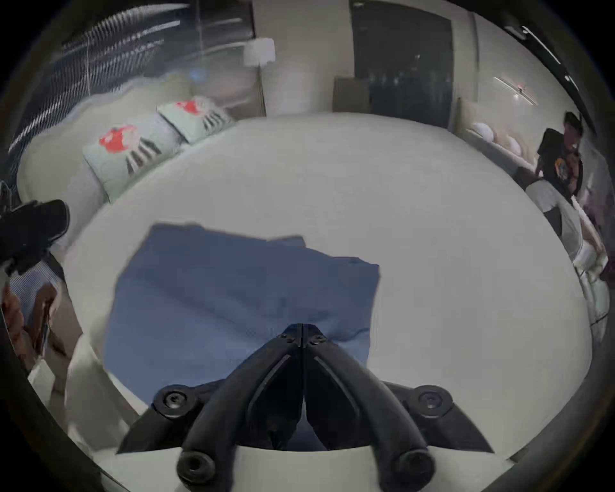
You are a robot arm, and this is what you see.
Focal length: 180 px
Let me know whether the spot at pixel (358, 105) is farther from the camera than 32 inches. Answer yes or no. Yes
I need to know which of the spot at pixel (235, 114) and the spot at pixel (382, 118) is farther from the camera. Probably the spot at pixel (235, 114).
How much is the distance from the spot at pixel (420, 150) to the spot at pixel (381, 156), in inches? It comes to 6.9 inches.
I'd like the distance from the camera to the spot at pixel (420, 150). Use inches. That's 15.8 inches.
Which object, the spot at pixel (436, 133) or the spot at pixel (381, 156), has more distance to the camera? The spot at pixel (436, 133) is deeper.
